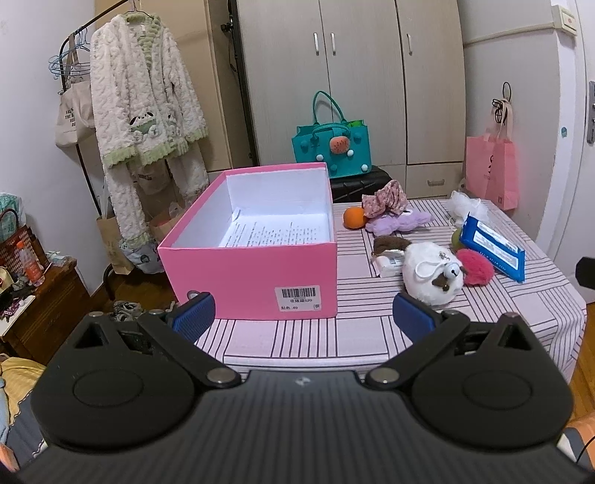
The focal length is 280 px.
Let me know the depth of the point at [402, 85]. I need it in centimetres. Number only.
107.5
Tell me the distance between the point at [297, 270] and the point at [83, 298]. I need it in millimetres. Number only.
1020
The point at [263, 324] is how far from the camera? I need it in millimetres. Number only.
328
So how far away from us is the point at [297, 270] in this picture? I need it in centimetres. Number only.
28.7
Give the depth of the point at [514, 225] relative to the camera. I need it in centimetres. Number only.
45.4
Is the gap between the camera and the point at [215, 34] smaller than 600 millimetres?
no
